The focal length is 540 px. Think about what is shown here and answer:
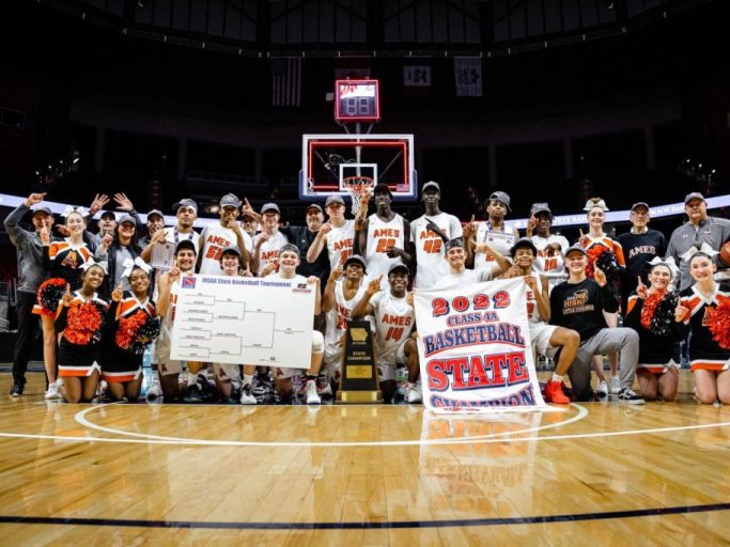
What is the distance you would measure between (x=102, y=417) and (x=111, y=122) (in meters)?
20.5

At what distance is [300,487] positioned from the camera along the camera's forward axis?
220cm

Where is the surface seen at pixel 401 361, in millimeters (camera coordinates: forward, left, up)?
(5697, -387, -937)

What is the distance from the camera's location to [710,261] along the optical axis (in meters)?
5.04

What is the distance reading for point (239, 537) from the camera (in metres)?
1.64

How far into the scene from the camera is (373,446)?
310 cm

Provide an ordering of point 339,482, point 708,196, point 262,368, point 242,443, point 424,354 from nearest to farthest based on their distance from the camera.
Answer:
point 339,482 < point 242,443 < point 424,354 < point 262,368 < point 708,196

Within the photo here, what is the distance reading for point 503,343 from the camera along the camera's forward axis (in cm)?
503

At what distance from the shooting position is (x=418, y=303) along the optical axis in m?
5.26

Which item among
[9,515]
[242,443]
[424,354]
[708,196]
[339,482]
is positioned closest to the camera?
[9,515]

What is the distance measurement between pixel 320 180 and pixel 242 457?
1222 centimetres

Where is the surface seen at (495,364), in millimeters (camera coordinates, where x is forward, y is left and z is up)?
(4947, -1208, -846)

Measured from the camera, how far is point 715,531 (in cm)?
165

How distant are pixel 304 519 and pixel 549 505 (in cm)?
88

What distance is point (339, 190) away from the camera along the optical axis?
1408 centimetres

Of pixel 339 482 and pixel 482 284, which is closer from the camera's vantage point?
pixel 339 482

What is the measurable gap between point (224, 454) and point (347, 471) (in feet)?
2.55

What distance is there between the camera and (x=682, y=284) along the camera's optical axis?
568 centimetres

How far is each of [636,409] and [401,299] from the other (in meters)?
2.42

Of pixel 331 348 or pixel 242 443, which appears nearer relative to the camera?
pixel 242 443

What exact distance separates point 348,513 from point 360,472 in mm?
577

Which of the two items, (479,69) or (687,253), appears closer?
(687,253)

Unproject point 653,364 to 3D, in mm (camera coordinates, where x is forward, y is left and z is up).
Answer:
(5375, -2920, -925)
